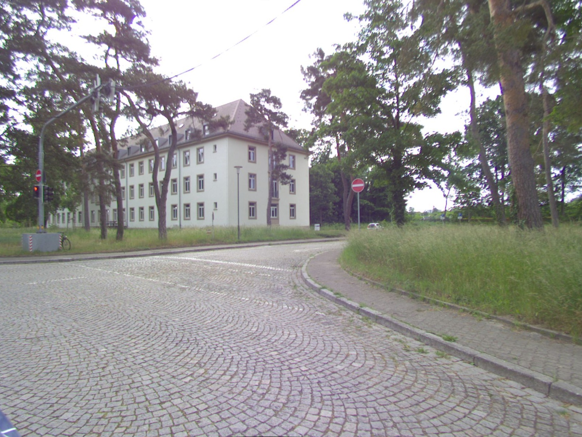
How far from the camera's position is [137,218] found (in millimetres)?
55727

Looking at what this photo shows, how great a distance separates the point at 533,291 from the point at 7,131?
2512cm

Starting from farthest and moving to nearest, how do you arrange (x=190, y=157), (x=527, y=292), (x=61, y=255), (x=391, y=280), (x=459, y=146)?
(x=190, y=157) > (x=459, y=146) > (x=61, y=255) > (x=391, y=280) > (x=527, y=292)

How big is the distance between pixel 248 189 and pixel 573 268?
4151 cm

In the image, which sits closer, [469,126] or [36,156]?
[469,126]

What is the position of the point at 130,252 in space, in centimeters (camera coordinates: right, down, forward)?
(-868, 178, 1905)

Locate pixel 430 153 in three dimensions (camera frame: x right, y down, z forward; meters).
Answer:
(6.67, -3.02, 17.96)

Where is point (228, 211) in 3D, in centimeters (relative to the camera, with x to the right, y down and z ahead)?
(-748, -85, 4273)

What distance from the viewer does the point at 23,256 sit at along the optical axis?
54.5 ft

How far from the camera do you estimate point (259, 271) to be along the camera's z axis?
1184 centimetres

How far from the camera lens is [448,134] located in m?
17.0

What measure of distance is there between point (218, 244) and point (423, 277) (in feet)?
59.4

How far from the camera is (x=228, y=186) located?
140 feet

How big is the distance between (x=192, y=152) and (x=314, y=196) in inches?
1468

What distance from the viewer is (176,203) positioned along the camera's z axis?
4909 centimetres

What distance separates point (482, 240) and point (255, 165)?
40.1 meters

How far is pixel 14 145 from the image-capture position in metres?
21.7

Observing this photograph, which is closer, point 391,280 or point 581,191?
point 391,280

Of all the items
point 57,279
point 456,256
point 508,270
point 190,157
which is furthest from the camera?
point 190,157

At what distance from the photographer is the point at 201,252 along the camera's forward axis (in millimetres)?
19091

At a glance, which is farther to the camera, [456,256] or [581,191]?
[581,191]

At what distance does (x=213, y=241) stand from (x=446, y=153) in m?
14.9

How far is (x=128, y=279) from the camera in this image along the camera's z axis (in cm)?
976
